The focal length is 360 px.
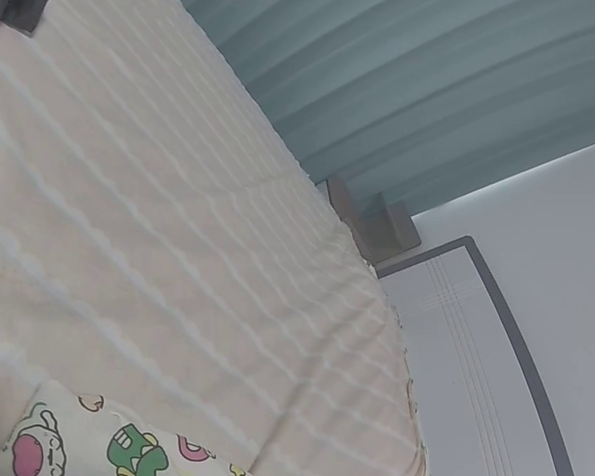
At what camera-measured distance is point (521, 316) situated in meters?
1.11

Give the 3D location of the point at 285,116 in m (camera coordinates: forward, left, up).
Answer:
(1.538, 0.043, 0.507)

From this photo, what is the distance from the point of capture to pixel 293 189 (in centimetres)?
104.2

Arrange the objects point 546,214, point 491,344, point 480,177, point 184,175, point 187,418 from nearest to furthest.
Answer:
point 187,418 → point 184,175 → point 491,344 → point 546,214 → point 480,177

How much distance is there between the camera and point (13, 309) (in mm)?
212

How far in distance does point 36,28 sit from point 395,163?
1.51 m

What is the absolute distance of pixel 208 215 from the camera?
0.55 m

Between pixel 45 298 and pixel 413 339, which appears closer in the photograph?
pixel 45 298

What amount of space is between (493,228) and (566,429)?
881mm

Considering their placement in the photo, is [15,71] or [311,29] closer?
[15,71]

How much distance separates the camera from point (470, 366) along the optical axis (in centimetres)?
105.8

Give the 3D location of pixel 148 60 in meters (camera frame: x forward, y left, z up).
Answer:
(0.619, 0.256, 0.334)

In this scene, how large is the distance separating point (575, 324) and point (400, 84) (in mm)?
1068

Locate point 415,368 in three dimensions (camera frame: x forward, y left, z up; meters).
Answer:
(1.133, -0.398, -0.413)

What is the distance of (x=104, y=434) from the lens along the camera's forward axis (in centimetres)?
19.4

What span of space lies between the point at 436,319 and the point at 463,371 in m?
0.24

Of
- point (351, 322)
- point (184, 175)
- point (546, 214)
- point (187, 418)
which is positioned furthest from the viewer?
point (546, 214)

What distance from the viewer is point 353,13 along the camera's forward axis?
1296mm

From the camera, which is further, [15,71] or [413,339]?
[413,339]

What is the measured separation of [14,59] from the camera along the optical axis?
1.064 ft

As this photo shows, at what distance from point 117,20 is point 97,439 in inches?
27.31

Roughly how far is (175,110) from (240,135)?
0.822 ft

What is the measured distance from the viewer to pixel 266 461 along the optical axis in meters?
0.39
